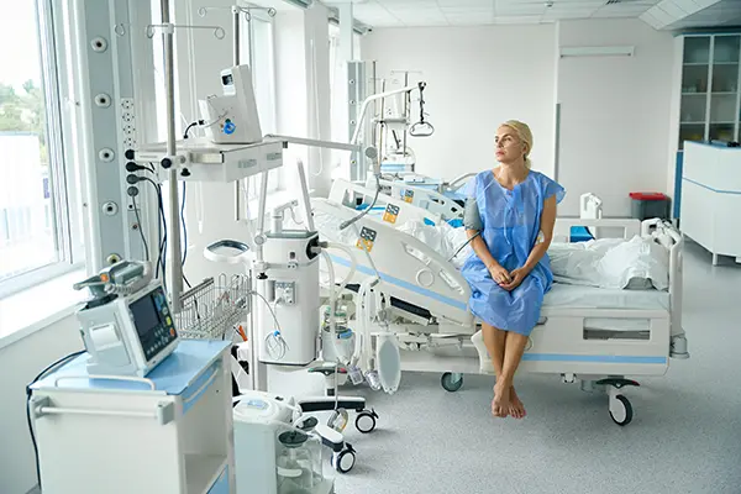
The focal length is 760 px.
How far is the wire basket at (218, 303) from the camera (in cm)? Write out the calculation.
Edges: (175, 315), (246, 315)
Real size: about 22.3 cm
Size in pixels = 246 - 175 = 71 px
Depth = focal length * real size / size in pixels = 760 * 22.3 / 71 = 238.7 cm
